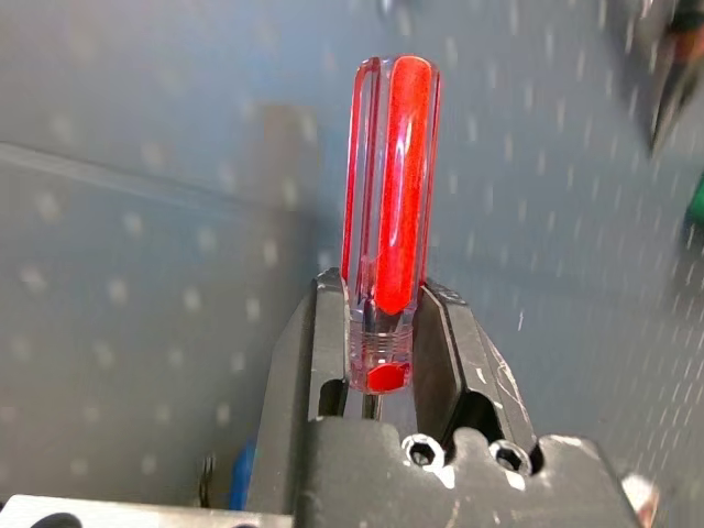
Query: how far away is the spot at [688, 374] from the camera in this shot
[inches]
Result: 13.4 in
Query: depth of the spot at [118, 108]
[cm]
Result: 13.9 cm
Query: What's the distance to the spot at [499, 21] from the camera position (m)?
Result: 0.180 m
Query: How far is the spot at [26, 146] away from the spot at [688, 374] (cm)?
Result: 44.2 cm
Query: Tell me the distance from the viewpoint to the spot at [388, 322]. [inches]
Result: 6.7 in
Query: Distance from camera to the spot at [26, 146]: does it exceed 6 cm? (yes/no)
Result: yes
